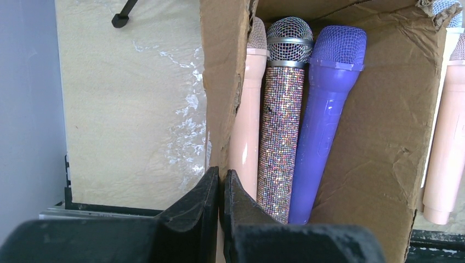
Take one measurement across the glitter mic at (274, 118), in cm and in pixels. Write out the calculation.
Actual span ≈ 3.7 cm
Endpoints: (261, 118), (298, 120)
Apparent span = √((298 − 261)² + (120 − 118)²) = 37 px
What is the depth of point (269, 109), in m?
0.228
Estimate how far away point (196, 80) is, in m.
0.314
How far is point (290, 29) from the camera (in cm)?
21.4
